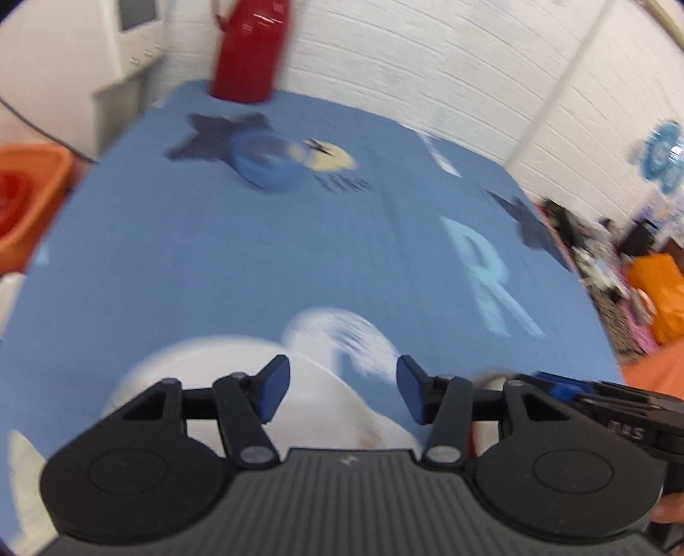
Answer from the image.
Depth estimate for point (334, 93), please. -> 25.1 in.
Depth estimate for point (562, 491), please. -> 1.6 in.
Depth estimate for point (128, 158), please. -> 12.7 in.
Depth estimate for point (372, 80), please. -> 24.4 in.
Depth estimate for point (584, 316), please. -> 18.7 in.
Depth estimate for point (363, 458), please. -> 2.3 in.
